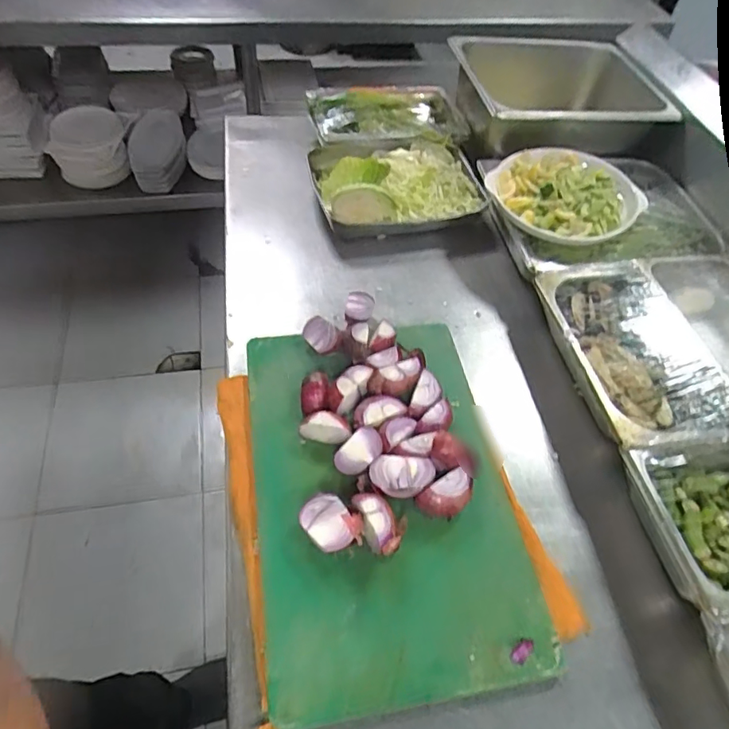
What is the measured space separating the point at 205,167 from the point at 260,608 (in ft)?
4.864

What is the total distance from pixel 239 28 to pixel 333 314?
1.037 m

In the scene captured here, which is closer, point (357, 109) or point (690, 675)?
point (690, 675)

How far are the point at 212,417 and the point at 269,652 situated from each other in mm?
1085

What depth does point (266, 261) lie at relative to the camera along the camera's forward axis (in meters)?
0.743

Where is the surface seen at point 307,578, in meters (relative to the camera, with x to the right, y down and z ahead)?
(-0.052, 0.196, 0.487)

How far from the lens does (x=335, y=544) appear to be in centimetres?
47.5

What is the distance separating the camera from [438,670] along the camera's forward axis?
0.446m

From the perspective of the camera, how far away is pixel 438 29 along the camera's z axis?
158.9 cm

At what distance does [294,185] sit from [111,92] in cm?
139.1

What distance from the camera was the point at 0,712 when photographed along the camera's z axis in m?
0.283

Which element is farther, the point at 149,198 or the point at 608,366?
the point at 149,198

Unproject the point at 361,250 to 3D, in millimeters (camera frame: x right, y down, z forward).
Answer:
(-4, -169, 788)

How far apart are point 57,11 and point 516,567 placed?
1.540 m

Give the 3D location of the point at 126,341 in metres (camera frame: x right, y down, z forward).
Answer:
(-0.749, -0.071, 1.676)

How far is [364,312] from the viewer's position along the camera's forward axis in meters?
0.675

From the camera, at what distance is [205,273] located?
1785 mm

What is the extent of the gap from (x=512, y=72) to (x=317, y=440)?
2.990ft

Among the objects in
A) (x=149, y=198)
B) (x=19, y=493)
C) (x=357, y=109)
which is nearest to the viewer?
(x=357, y=109)

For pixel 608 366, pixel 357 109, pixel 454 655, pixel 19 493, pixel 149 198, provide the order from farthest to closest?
pixel 149 198 → pixel 19 493 → pixel 357 109 → pixel 608 366 → pixel 454 655

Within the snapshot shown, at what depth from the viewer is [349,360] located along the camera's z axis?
613mm

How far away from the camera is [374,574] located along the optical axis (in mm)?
489

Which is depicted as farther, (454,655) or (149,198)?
(149,198)
